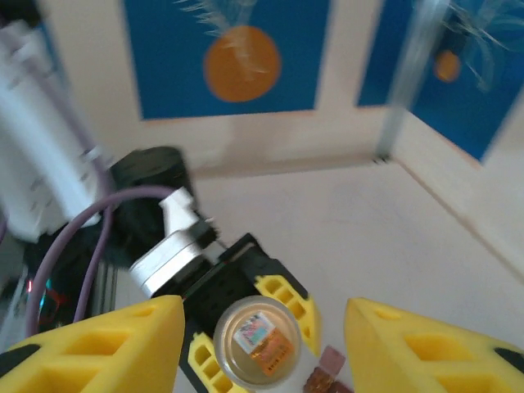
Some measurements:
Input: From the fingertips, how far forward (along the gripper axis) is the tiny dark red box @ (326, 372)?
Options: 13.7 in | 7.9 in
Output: 7.9 in
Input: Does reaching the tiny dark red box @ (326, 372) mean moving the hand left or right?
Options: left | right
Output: right
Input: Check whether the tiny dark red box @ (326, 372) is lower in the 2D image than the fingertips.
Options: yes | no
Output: yes
